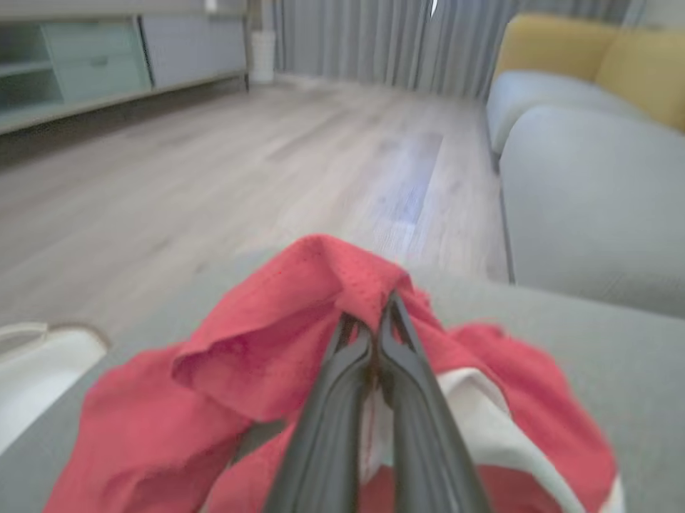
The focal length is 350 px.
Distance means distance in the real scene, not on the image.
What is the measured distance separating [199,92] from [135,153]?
46.91 inches

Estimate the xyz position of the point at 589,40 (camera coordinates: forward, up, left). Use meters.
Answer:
(1.975, 1.308, -1.475)

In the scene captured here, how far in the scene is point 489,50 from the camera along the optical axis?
2887 mm

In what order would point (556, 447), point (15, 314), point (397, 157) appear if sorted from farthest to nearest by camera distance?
point (397, 157) > point (15, 314) > point (556, 447)

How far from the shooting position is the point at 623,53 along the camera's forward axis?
5.656 feet

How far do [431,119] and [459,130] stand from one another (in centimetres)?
27.5

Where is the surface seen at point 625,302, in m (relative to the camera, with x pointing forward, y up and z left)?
(0.422, -0.060, -0.373)

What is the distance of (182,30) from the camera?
1.908 metres

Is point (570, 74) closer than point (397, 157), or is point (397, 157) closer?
point (397, 157)

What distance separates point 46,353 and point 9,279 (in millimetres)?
477

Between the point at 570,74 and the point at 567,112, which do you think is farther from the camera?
the point at 570,74

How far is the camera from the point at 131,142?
1.634m

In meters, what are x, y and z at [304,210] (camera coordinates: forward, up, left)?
(1.199, 0.154, 0.126)

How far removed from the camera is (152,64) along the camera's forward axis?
1.781 m

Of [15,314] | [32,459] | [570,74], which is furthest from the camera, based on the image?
[570,74]

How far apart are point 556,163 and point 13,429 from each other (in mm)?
1073

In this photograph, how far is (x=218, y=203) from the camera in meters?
1.213

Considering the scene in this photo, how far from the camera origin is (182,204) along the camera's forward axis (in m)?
1.200

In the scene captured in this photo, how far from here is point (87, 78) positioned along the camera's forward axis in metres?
1.532

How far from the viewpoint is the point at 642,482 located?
158mm

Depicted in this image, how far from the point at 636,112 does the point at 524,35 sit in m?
1.156

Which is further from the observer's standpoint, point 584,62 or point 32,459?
point 584,62

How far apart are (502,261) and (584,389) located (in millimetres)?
854
